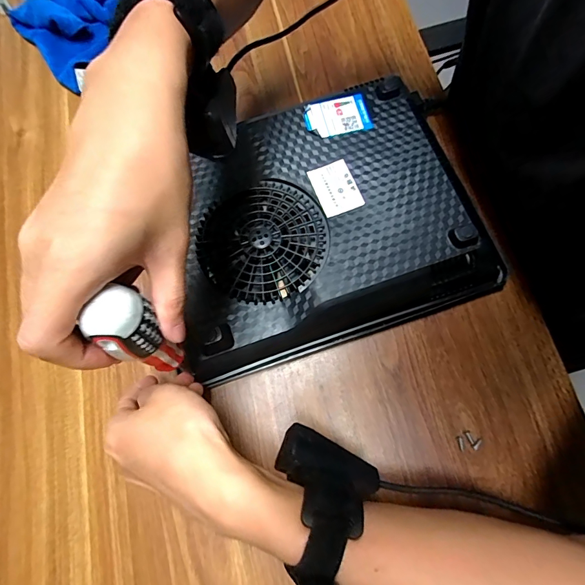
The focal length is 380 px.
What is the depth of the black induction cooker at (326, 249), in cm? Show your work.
Opposite edges: (185, 364), (502, 259)
Real size ≈ 34.3 cm
Apparent size = √((502 − 185)² + (364 − 259)²) = 334 px
Depth = focal length × real size / apparent size = 380 × 34.3 / 334 = 39.0 cm
